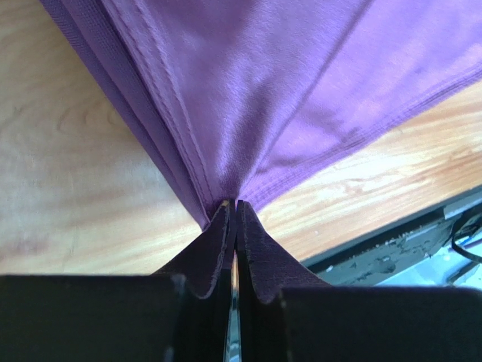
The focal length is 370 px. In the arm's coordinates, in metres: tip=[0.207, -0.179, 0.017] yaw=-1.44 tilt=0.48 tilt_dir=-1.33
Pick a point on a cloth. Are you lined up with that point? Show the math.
Cloth: at (263, 57)
Going straight down, the gripper lands at: (220, 184)
Error right in the image: about 0.015 m
Error up in the image: about 0.060 m
Image right, in the arm's axes = (cos(yaw), sin(yaw)) = (cos(-1.44), sin(-1.44)) = (0.130, -0.991)
Image up, in the arm's axes = (-sin(yaw), cos(yaw)) = (0.991, 0.130)
Move = error right * image right + error up * image up = 0.015 * (0.130, -0.991) + 0.060 * (0.991, 0.130) = (0.061, -0.007) m
Target = tip + move = (0.207, -0.179) + (0.061, -0.007) = (0.268, -0.186) m
Length of the move = sqrt(0.061^2 + (-0.007)^2) = 0.061 m
Lined up (within 0.02 m)? 0.061 >= 0.02, so no
